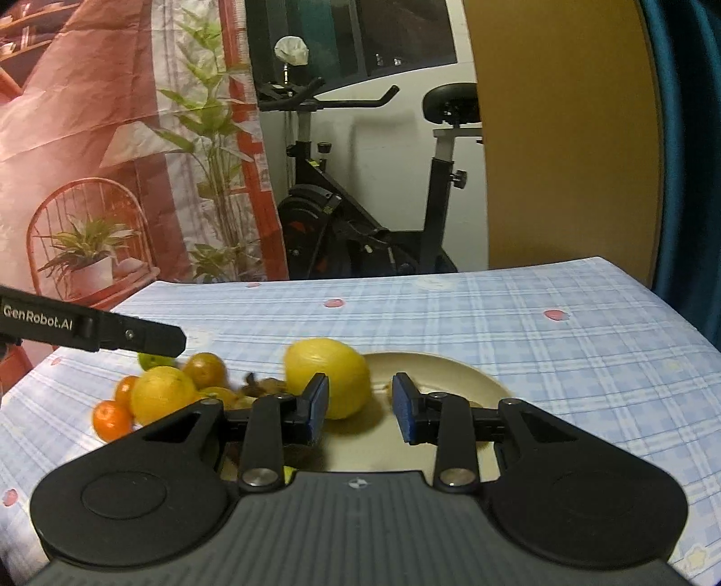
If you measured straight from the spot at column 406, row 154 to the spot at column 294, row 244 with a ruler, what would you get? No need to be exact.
Close to 0.60m.

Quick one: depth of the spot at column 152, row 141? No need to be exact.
The depth is 0.83m.

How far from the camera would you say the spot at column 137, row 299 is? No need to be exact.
Roughly 0.58m from the viewpoint.

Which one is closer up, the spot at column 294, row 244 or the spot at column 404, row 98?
That would be the spot at column 404, row 98.

